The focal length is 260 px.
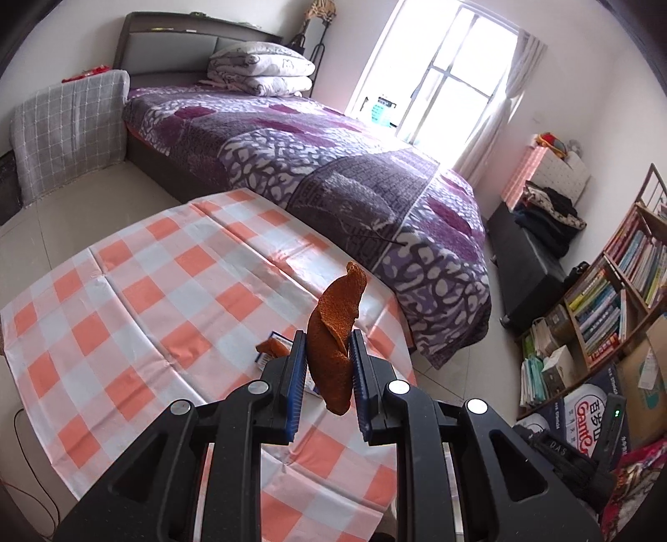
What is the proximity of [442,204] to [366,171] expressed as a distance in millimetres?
314

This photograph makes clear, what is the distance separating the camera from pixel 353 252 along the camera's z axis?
0.595m

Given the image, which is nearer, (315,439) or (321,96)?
(315,439)

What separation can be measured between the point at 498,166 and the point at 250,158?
90.12 inches

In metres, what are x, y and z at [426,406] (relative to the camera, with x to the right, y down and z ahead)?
(0.029, 0.039, 0.066)

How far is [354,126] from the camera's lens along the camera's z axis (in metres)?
1.406

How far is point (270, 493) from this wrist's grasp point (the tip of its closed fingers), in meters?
0.241

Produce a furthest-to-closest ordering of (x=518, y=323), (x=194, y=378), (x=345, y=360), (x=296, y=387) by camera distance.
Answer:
(x=518, y=323) > (x=194, y=378) > (x=345, y=360) > (x=296, y=387)

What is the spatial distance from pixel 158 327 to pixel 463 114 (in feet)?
9.027

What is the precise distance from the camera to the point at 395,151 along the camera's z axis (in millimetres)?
1245

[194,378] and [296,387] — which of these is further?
[194,378]

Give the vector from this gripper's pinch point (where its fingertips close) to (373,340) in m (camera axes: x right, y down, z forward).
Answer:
(0.078, 0.076, 0.301)

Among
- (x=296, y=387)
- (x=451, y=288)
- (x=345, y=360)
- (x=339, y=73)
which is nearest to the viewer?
(x=296, y=387)

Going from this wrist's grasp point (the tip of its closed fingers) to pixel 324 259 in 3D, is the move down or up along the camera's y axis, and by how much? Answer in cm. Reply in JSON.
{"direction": "up", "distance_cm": 7.0}

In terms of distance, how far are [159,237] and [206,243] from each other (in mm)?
97

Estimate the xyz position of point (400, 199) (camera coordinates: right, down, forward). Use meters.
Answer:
(0.207, -0.221, 0.695)

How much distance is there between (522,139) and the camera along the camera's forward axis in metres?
1.611

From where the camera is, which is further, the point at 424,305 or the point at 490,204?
the point at 490,204

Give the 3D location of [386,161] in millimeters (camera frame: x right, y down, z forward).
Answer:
(237, -472, 964)

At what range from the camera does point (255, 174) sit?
63.4 centimetres

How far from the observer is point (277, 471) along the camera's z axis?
23.6 cm

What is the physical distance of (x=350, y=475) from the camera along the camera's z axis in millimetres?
258

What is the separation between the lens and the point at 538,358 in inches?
31.57

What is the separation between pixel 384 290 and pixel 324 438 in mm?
340

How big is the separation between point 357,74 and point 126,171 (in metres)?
2.286

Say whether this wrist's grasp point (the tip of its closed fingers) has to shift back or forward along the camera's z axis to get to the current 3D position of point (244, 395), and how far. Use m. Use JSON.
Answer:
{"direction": "back", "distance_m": 0.059}

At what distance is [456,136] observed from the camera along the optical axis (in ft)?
6.629
